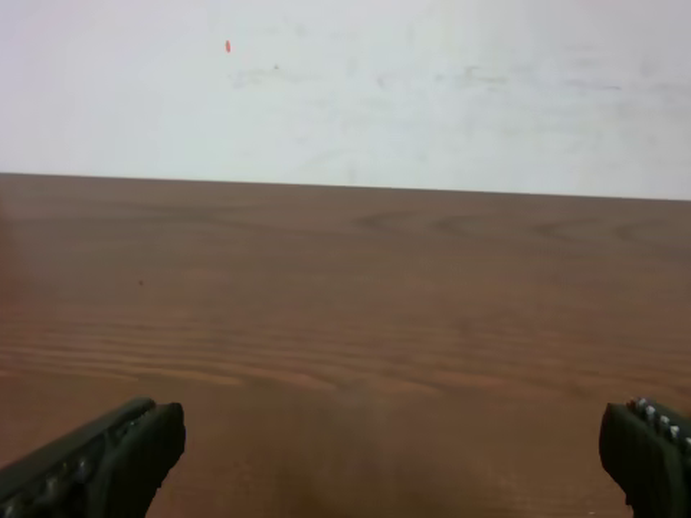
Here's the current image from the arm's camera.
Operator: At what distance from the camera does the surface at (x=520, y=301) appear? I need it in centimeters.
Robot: Its depth is about 40.1 centimetres.
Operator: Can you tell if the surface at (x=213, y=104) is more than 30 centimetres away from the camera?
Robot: Yes.
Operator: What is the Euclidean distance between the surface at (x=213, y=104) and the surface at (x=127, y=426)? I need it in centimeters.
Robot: Around 56.3 centimetres.
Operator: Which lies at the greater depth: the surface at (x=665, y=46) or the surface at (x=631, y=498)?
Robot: My answer is the surface at (x=665, y=46).
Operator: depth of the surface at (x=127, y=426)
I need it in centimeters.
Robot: Maybe 8.8 centimetres.
